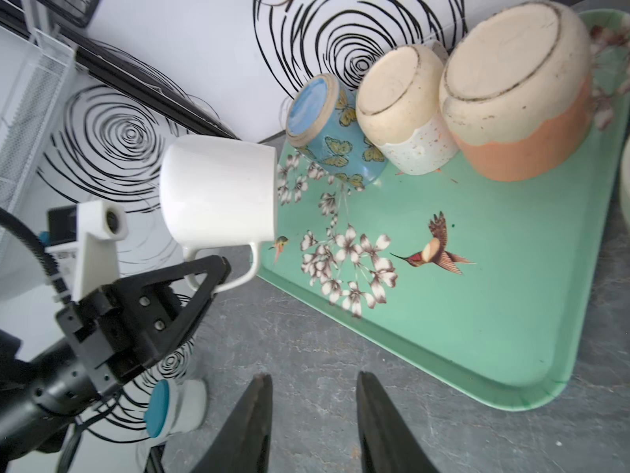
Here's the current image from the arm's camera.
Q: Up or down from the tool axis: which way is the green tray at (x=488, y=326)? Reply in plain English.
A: In the gripper's own frame, pointing straight at the green tray at (x=488, y=326) requires the gripper to move down.
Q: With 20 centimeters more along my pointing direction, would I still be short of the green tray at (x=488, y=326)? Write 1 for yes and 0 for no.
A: 0
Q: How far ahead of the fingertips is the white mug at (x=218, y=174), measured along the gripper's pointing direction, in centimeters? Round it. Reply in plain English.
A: Along the tool axis, the white mug at (x=218, y=174) sits beyond the tool tip by 12 centimeters.
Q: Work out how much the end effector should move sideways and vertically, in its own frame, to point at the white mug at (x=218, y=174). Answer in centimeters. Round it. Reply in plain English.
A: The sideways and vertical offset from the gripper's axis to the white mug at (x=218, y=174) is 7 centimeters to the left and 4 centimeters up.
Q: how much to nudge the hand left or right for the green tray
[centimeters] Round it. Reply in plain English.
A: Taken left-right from the claw, the green tray is located 14 centimeters to the right.
